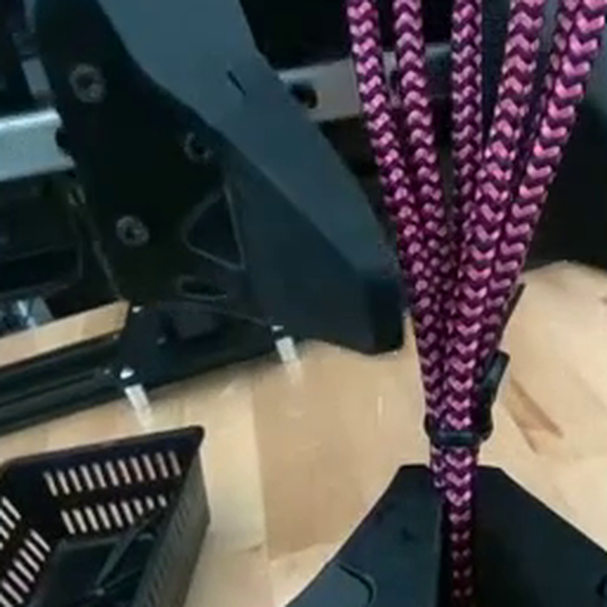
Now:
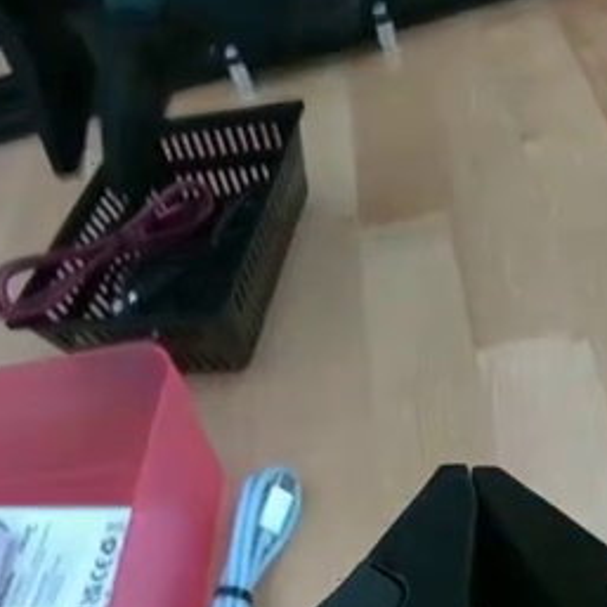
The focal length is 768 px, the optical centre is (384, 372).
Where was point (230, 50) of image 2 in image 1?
[125, 372]
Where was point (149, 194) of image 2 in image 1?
[29, 535]
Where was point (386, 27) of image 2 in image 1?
[285, 341]
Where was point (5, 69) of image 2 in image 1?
out of view
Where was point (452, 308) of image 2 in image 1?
out of view
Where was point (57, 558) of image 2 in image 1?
out of view
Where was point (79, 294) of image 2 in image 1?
out of view
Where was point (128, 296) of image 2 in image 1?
out of view
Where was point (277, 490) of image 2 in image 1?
out of view
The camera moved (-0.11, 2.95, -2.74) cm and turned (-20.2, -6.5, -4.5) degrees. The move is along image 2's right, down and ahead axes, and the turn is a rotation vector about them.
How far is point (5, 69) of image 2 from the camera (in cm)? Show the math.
Same point in image 1: out of view, so can't triangulate
Depth ~ 63.8 cm
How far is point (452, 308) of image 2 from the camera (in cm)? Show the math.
Same point in image 1: out of view, so can't triangulate
Depth ~ 35.5 cm
